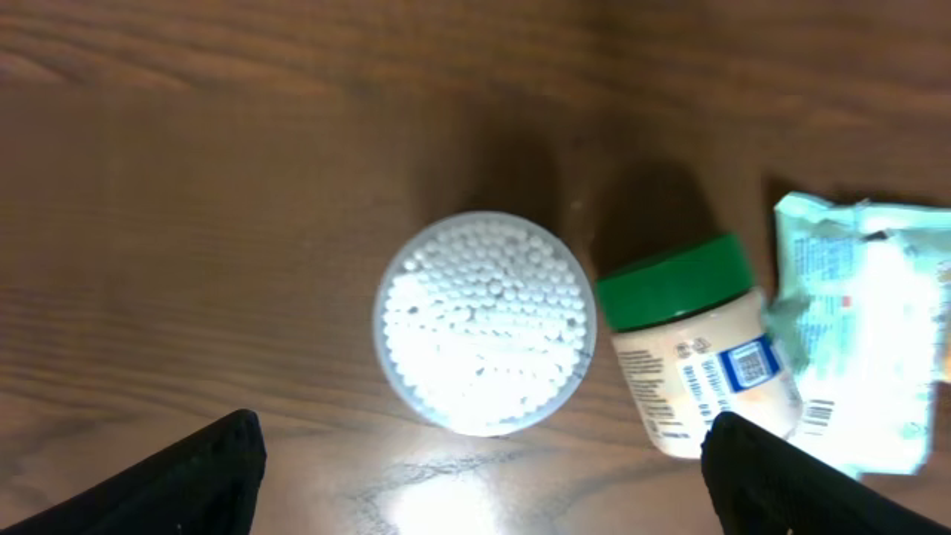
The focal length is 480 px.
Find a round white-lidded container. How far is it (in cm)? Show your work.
Position in the image: (483, 309)
Opposite edges: (373, 323), (595, 323)
Size in pixels = 595 - 373 = 222 px
Real size: about 8.1 cm
Distance = focal length * real size / size in pixels = 480 * 8.1 / 222 = 17.5 cm
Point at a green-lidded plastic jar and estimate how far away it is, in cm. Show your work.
Position in the image: (705, 369)
Opposite edges: (627, 379), (764, 329)
Size in pixels = sqrt((764 - 627)^2 + (379 - 329)^2) = 146 px
Real size: about 5.6 cm
Distance = focal length * real size / size in pixels = 480 * 5.6 / 146 = 18.4 cm
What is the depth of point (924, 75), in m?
0.249
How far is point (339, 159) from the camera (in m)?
0.260
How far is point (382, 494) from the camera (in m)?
0.255
